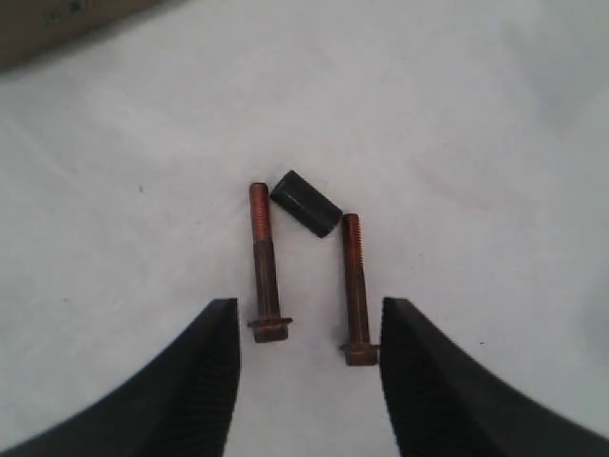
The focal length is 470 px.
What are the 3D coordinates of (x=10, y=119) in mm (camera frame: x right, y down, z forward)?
(-122, -37, 197)

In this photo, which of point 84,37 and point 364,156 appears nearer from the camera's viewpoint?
point 84,37

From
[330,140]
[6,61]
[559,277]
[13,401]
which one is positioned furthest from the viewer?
[559,277]

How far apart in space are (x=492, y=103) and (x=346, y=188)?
0.389ft

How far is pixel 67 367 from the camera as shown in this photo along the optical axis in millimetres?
185

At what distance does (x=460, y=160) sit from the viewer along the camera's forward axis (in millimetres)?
275

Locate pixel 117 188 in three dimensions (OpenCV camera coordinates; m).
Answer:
(-0.082, -0.008, 0.206)

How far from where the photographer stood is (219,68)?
0.769 feet

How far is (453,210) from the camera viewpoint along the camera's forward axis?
26.6 cm

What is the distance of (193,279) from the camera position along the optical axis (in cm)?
20.9

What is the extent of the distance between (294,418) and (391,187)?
125 millimetres

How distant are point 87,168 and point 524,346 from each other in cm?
24.3

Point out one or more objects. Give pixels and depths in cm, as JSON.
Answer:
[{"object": "loose black sleeve", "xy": [306, 202], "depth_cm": 22.0}]

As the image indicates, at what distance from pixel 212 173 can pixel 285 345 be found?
8.7 cm

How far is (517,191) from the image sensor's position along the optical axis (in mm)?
285

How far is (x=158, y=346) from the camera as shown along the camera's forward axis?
0.20 m

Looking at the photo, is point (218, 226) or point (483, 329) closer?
point (218, 226)

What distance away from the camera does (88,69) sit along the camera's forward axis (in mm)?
212
